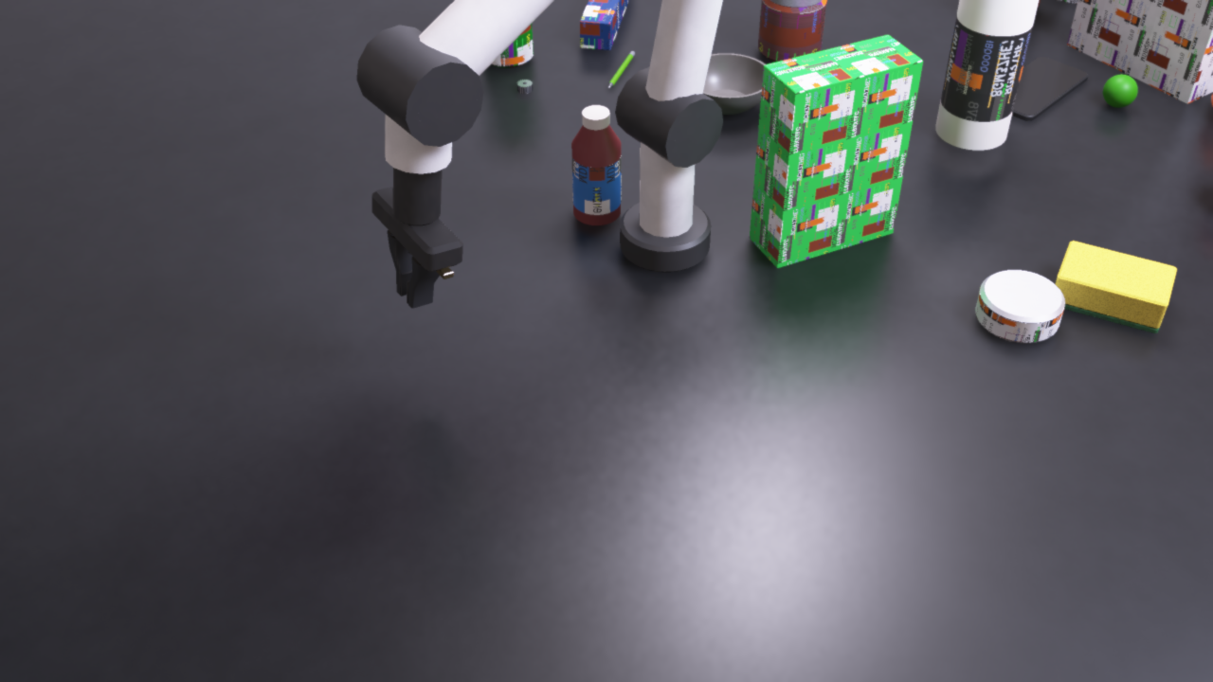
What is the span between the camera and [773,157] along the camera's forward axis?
133.8 centimetres

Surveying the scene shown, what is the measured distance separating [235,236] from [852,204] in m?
0.69

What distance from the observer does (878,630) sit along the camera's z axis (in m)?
1.04

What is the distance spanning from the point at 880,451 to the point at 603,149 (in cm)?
45.9

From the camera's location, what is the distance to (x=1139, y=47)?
1687mm

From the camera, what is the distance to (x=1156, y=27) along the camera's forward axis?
1655mm

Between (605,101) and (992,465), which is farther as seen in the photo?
(605,101)

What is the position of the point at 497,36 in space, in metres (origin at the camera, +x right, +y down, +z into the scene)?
(-0.093, -0.259, 1.086)

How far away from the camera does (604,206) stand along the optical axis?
1.45m

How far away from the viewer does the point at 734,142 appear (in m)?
1.60

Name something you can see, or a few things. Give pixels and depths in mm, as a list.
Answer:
- can (1020, 306): 1297 mm
- pen (621, 69): 1723 mm

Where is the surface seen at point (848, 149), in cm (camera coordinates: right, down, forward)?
(25.4, -20.1, 133.8)

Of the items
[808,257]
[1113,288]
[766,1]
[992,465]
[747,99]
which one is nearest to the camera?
[992,465]

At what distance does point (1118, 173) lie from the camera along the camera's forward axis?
1.54 m

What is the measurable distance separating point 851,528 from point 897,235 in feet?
1.47

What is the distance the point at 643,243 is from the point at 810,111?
0.753ft

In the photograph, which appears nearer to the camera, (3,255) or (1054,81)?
(3,255)

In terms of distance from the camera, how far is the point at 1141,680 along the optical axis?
1.00 m
